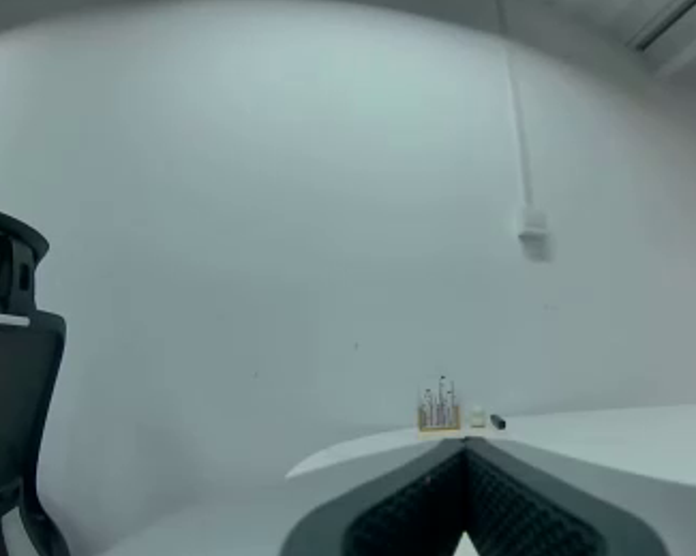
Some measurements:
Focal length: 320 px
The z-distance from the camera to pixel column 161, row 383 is 77 centimeters.
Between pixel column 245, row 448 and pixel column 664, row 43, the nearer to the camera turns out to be pixel column 245, row 448.
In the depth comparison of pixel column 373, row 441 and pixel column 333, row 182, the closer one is pixel column 373, row 441.
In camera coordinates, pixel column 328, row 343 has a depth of 79 centimeters.
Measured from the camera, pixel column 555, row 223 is 87 centimeters away.
